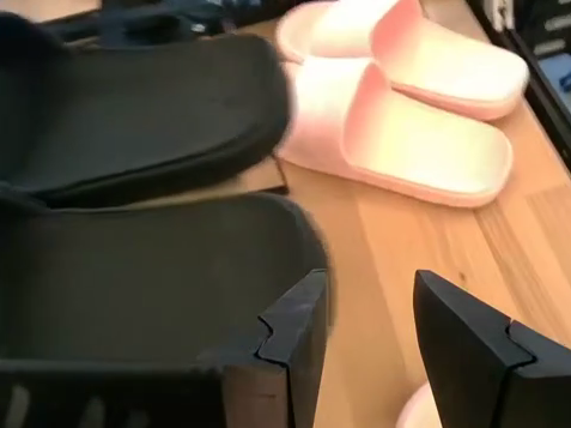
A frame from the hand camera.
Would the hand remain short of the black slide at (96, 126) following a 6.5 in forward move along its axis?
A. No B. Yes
A
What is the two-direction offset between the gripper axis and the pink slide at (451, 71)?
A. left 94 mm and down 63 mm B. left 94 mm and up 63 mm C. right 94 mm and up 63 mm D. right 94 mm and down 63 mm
C
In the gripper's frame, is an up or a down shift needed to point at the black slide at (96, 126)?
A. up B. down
A
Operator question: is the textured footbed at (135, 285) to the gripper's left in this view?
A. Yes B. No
A
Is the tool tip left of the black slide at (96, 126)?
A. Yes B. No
B
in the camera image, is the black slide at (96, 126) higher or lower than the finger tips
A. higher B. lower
A
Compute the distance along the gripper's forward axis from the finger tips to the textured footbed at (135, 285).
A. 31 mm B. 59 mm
A
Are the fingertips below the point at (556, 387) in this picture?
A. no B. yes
A
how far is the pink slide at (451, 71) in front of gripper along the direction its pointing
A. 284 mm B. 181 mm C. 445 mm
A
